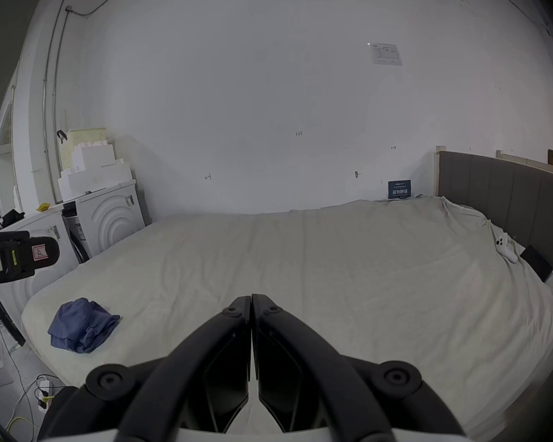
the spot at pixel x=199, y=225 distance from viewpoint	1.118 m
true distance the spot at pixel x=107, y=192 to the spot at pixel x=199, y=225	0.693 m
the spot at pixel x=372, y=355 distance from lens	0.315 m
farther from viewpoint the spot at pixel x=120, y=319 vs the spot at pixel x=387, y=100	The spot at pixel x=387, y=100
real distance the spot at pixel x=187, y=82 to the spot at pixel x=120, y=319	1.434 m
Euclidean distance the spot at pixel x=372, y=355 to the spot at pixel x=373, y=139	1.181 m
